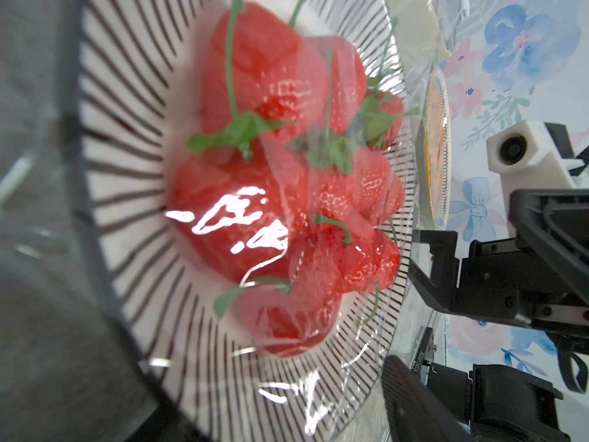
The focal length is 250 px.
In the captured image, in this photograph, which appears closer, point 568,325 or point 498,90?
point 568,325

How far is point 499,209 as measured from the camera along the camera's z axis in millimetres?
529

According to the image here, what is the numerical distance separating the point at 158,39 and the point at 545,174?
0.802ft

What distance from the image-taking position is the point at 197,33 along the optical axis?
0.074m

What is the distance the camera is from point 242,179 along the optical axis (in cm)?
7.1

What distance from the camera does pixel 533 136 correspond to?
174 millimetres

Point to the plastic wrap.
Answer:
(229, 218)

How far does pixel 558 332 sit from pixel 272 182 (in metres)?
0.204

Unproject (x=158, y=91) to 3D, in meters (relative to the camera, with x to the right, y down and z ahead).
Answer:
(-0.036, -0.033, 0.068)

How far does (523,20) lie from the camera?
1.489 feet

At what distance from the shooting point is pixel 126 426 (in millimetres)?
75

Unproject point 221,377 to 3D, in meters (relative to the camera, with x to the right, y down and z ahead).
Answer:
(-0.028, 0.056, 0.094)

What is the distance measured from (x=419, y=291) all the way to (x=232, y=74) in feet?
0.678

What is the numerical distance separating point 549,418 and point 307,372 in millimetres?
362

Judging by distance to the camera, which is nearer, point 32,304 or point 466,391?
point 32,304

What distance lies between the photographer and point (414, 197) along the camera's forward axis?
19.4cm

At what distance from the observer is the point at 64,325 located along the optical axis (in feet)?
0.211

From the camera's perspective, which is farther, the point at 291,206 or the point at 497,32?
the point at 497,32
